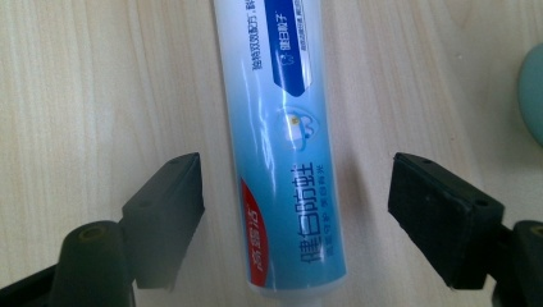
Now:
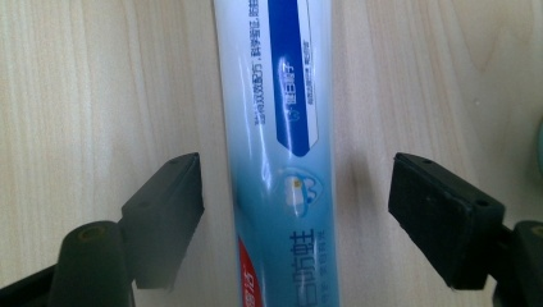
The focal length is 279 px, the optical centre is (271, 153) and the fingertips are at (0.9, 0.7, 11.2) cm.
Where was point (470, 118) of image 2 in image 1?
[454, 71]
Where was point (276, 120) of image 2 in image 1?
[272, 64]
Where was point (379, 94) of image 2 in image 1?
[368, 51]
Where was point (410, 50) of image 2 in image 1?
[394, 10]
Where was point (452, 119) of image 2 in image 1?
[438, 73]
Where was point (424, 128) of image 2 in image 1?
[412, 82]
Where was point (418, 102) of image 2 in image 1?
[404, 58]
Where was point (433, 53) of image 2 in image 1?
[416, 12]
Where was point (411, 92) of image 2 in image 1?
[398, 49]
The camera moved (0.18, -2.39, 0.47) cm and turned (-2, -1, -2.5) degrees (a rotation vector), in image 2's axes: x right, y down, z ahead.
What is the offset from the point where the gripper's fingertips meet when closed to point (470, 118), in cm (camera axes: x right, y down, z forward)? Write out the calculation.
In image 1: (454, 71)
Lens distortion: small
Corrected for the turn = (454, 71) rotated by (2, 1, 2.5) degrees = (467, 68)
Shift in y = 68 − 118 = -50 px
Pixels from centre = 68 − 153 = -85 px
Depth = (focal length × move down − pixels from centre × move ahead) ÷ shift = (279 × (-2.39) − (-85) × 0.47) ÷ (-50) = (-666.81 − (-39.95)) ÷ (-50) = -626.86 ÷ (-50) = 12.5 cm
Right of the camera = (x − centre x) × depth ÷ focal length = (470 − 271) × 12.5 ÷ 279 = 8.9 cm
Down from the camera = (y − centre y) × depth ÷ focal length = (118 − 153) × 12.5 ÷ 279 = -1.6 cm
Offset = (right, down, depth) − fingertips = (8.9, -1.6, 12.5) − (0.9, 0.7, 11.2) = (8.0, -2.3, 1.3) cm
If I closed now, would that point be between the fingertips? no
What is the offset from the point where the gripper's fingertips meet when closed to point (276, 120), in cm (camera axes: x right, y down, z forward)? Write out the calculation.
In image 1: (272, 64)
Lens distortion: small
Corrected for the turn = (272, 64) rotated by (2, 1, 2.5) degrees = (281, 53)
Shift in y = 53 − 120 = -67 px
Pixels from centre = 53 − 153 = -100 px
Depth = (focal length × move down − pixels from centre × move ahead) ÷ shift = (279 × (-2.39) − (-100) × 0.47) ÷ (-67) = (-666.81 − (-47)) ÷ (-67) = -619.81 ÷ (-67) = 9.3 cm
Right of the camera = (x − centre x) × depth ÷ focal length = (276 − 271) × 9.3 ÷ 279 = 0.2 cm
Down from the camera = (y − centre y) × depth ÷ focal length = (120 − 153) × 9.3 ÷ 279 = -1.1 cm
Offset = (right, down, depth) − fingertips = (0.2, -1.1, 9.3) − (0.9, 0.7, 11.2) = (-0.7, -1.8, -1.9) cm
If I closed now, would that point be between the fingertips? no
